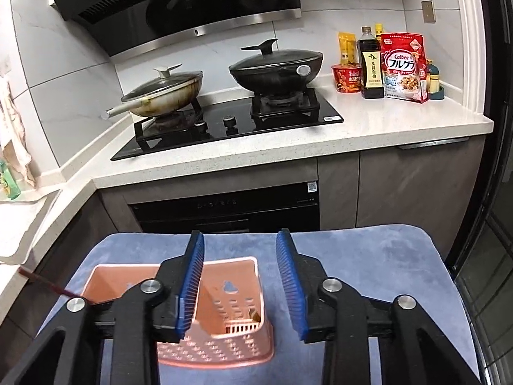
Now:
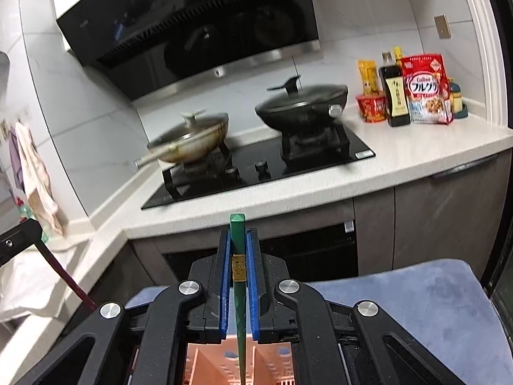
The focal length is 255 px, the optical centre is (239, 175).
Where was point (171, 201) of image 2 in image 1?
[140, 152]
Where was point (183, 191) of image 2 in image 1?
[152, 144]
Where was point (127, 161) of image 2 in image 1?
[101, 114]
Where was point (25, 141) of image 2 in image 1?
[3, 94]
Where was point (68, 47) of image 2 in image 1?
[52, 2]
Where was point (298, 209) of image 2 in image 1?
[262, 164]
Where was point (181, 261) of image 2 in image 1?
[146, 211]
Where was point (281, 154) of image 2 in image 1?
[251, 113]
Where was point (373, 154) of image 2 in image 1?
[341, 119]
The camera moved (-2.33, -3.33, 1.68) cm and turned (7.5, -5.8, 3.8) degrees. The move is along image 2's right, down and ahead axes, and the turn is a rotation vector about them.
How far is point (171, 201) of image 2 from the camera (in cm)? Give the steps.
Same point in image 1: (140, 152)
Lens distortion: too large to triangulate
Depth by eye ~ 80.3 cm
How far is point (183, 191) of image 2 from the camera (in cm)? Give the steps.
Same point in image 1: (152, 144)
Lens distortion: small
Corrected for the turn = (152, 144) rotated by (-7.5, 5.8, -3.8) degrees = (180, 183)
Shift in y = 183 - 191 = -8 px, too small to triangulate
Depth by eye ~ 84.5 cm
